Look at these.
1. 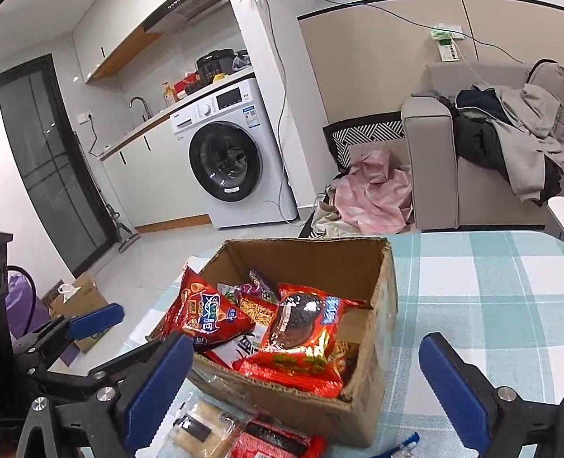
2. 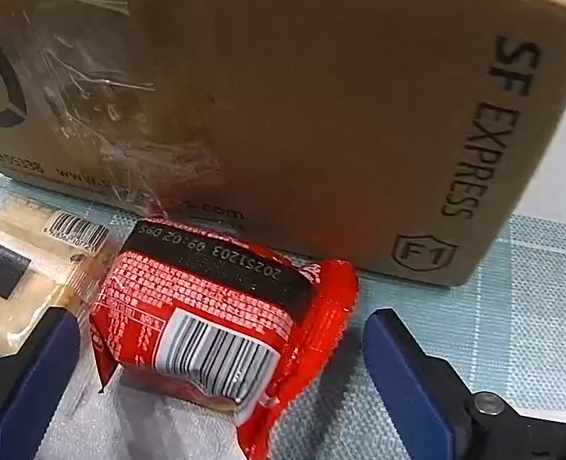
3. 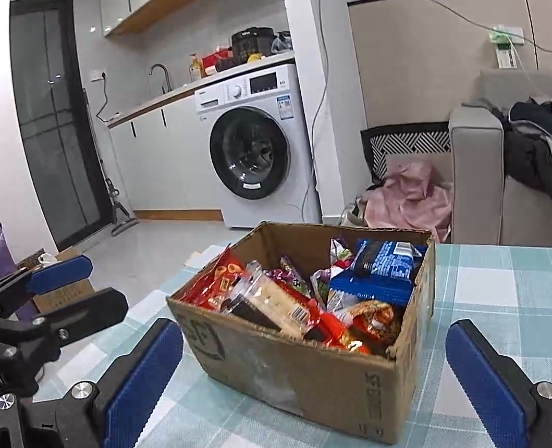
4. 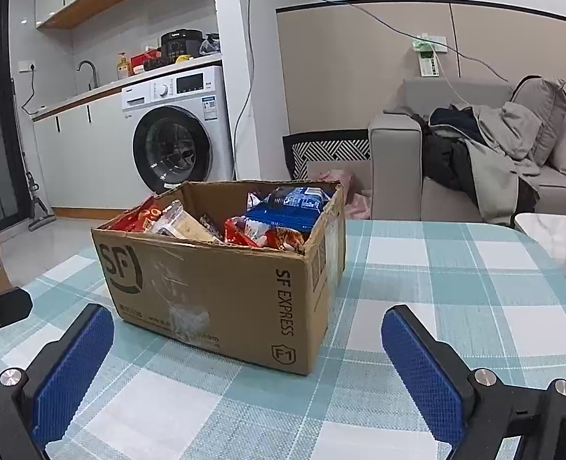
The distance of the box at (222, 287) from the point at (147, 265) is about 2.8 in.
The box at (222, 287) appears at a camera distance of 8.5 in.
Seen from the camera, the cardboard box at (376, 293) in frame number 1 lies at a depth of 7.1 in.
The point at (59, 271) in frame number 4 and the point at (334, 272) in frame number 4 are 16.5 in apart.
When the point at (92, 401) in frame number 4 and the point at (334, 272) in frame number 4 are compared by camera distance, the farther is the point at (334, 272) in frame number 4.
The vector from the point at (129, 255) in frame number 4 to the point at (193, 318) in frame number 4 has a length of 2.9 in.
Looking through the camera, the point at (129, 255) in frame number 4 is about 9.7 in away.
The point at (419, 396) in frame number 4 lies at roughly 3.1 in from the camera.
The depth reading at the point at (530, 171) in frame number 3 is 31.9 in.
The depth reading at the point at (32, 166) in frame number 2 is 5.9 in.
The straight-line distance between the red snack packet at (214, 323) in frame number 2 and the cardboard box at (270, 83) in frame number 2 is 2.4 in.
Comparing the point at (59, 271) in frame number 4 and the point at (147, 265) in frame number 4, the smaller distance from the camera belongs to the point at (147, 265) in frame number 4.
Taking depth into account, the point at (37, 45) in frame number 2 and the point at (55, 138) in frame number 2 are 1.7 in apart.
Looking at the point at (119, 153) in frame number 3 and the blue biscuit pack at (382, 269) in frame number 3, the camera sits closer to the blue biscuit pack at (382, 269) in frame number 3.
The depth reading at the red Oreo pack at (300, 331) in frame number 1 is 6.0 in.
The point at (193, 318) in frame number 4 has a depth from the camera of 9.5 in.
